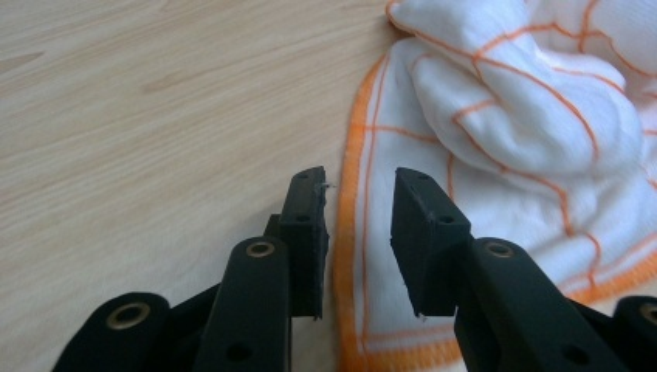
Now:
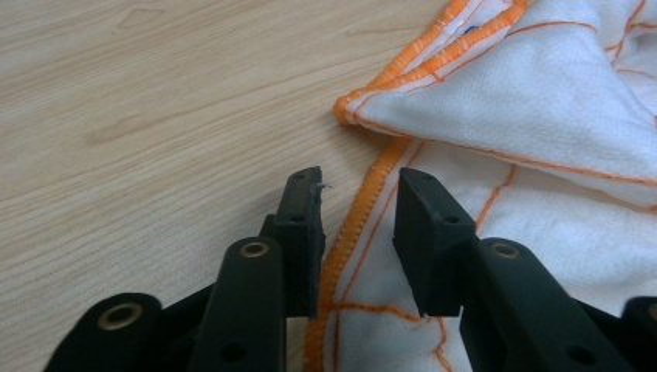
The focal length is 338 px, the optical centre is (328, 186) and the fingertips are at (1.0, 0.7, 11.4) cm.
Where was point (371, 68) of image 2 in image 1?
[362, 32]
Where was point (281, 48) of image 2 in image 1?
[290, 20]
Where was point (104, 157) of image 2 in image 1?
[157, 100]
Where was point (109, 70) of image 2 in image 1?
[156, 41]
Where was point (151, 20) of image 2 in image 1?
[186, 5]
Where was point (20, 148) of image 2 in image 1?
[94, 97]
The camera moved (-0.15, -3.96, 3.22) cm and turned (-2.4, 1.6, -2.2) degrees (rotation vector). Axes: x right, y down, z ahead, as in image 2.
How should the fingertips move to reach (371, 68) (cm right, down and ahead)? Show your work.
In image 1: (362, 32)
Lens distortion: small
Corrected for the turn = (362, 32) rotated by (2.4, -1.6, 2.2) degrees = (359, 16)
Shift in y = 16 - 68 = -52 px
Pixels from centre = 16 - 186 = -170 px
Depth = (focal length · move down - pixels from centre · move ahead) / shift = (338 · (-3.96) - (-170) · 3.22) / (-52) = (-1338.48 - (-547.4)) / (-52) = -791.08 / (-52) = 15.2 cm
Right of the camera = (x - centre x) · depth / focal length = (371 - 328) · 15.2 / 338 = 1.9 cm
Down from the camera = (y - centre y) · depth / focal length = (68 - 186) · 15.2 / 338 = -5.3 cm
From the fingertips = (right, down, depth) - fingertips = (1.9, -5.3, 15.2) - (1.0, 0.7, 11.4) = (0.9, -6.0, 3.8) cm
Between the fingers? no
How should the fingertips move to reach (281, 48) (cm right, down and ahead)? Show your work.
In image 1: (290, 20)
Lens distortion: small
Corrected for the turn = (290, 20) rotated by (2.4, -1.6, 2.2) degrees = (286, 0)
Shift in y = 0 - 48 = -48 px
Pixels from centre = 0 - 186 = -186 px
Depth = (focal length · move down - pixels from centre · move ahead) / shift = (338 · (-3.96) - (-186) · 3.22) / (-48) = (-1338.48 - (-598.92)) / (-48) = -739.56 / (-48) = 15.4 cm
Right of the camera = (x - centre x) · depth / focal length = (281 - 328) · 15.4 / 338 = -2.1 cm
Down from the camera = (y - centre y) · depth / focal length = (48 - 186) · 15.4 / 338 = -6.3 cm
From the fingertips = (right, down, depth) - fingertips = (-2.1, -6.3, 15.4) - (1.0, 0.7, 11.4) = (-3.1, -7.0, 4.0) cm
Between the fingers? no
